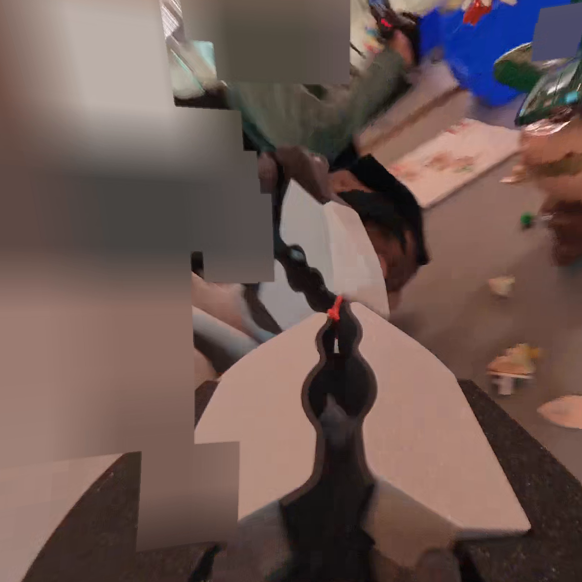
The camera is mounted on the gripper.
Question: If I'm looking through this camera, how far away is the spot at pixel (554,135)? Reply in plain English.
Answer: In this image, the depth of the spot at pixel (554,135) is roughly 7.5 in.

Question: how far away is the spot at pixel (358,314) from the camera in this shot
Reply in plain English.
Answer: In this image, the depth of the spot at pixel (358,314) is roughly 4.6 in.

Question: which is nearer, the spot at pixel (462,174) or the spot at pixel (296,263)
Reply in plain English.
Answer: Comparing the spot at pixel (462,174) with the spot at pixel (296,263), the nearer to the camera is the spot at pixel (296,263).

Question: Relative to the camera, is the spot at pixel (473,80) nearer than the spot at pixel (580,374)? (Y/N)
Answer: N.

